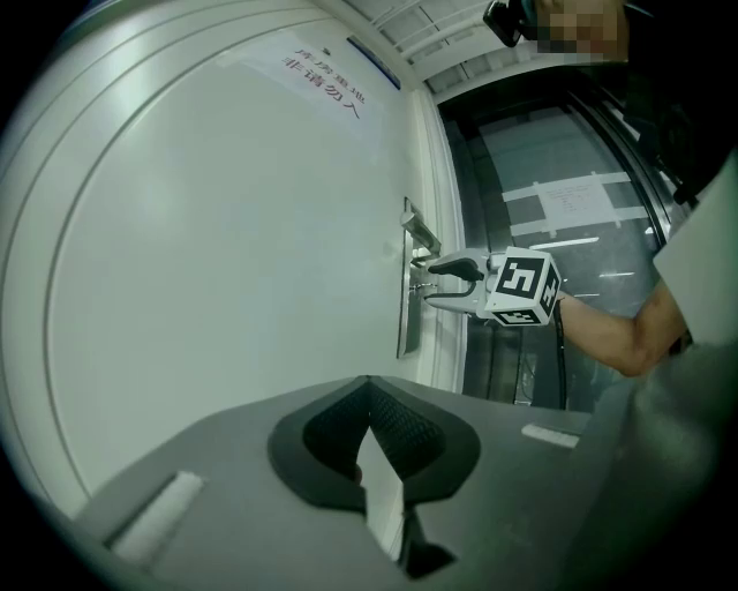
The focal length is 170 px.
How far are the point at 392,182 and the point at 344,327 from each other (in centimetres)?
29.7

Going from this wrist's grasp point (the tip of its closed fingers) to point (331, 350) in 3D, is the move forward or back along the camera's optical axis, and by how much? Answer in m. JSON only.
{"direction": "forward", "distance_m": 0.093}

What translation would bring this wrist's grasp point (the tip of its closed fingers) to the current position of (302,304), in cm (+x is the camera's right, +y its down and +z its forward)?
(-8.1, -4.0, 7.1)

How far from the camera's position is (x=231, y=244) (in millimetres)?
131

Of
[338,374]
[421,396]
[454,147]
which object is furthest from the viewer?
[454,147]

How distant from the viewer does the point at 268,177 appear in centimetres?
15.3

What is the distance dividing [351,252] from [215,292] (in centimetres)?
16.6

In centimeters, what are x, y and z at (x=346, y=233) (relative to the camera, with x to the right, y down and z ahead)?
(-3.2, -8.0, 23.1)

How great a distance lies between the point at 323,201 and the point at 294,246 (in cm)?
7.5

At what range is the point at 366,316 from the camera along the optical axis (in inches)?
9.77

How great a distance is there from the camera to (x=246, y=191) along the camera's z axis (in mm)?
138

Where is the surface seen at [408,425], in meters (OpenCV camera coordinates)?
(0.018, 0.062, 0.068)

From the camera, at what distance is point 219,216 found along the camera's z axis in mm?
122

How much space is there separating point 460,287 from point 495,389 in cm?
46.9

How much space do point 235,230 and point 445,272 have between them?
0.31m

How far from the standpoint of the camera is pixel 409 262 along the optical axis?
329mm

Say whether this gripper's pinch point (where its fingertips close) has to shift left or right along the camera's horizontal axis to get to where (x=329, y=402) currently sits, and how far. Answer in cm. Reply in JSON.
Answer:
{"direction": "left", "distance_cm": 2.8}

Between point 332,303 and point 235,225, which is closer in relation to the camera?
point 235,225

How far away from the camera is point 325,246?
0.676 feet

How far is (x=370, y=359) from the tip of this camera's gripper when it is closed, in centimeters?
14.8

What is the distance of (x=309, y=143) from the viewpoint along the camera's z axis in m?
0.19

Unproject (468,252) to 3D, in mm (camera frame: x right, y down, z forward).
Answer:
(163, -66, 262)

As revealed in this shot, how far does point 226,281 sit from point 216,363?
7.3cm

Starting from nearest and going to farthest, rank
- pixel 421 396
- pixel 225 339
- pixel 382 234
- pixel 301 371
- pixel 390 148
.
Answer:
pixel 421 396, pixel 225 339, pixel 301 371, pixel 382 234, pixel 390 148

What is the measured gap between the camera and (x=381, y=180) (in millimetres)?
294

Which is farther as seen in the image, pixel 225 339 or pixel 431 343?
pixel 431 343

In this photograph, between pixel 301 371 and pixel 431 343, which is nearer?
pixel 301 371
